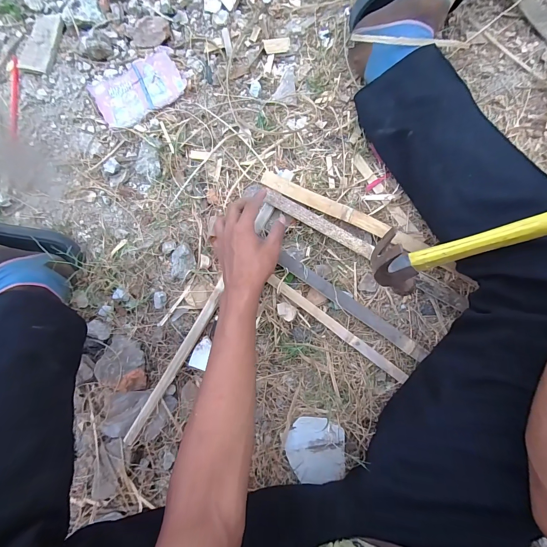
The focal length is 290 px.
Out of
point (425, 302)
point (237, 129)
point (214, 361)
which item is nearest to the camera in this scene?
point (214, 361)

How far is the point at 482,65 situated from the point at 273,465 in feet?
2.326

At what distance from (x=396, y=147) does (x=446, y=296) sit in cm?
22.4

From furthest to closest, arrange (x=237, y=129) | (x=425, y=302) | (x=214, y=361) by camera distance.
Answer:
(x=237, y=129) → (x=425, y=302) → (x=214, y=361)

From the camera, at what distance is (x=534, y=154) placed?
435mm

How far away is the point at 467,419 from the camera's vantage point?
31.5 centimetres

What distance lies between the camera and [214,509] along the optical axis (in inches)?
9.93

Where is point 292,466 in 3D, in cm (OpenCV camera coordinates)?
(2.9, 29.5, 44.2)

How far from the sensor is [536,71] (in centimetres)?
44.5

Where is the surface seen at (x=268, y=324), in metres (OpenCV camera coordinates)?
(-0.008, 0.081, 0.463)

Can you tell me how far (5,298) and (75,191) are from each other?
23.1 cm

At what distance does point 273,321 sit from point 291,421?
15.4cm

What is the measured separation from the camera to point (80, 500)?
1.563 ft

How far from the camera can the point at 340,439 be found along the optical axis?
0.429 metres

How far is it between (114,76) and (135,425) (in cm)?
61.0

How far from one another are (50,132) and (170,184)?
25.5cm

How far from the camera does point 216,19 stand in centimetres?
51.6

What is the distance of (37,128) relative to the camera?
1.713 ft

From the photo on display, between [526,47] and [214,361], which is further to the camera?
[526,47]

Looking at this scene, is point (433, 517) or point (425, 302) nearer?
point (433, 517)

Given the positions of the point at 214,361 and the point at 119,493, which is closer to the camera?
the point at 214,361

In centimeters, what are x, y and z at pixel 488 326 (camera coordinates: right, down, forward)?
(23.7, 5.8, 31.9)

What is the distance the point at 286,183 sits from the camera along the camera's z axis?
0.444 m
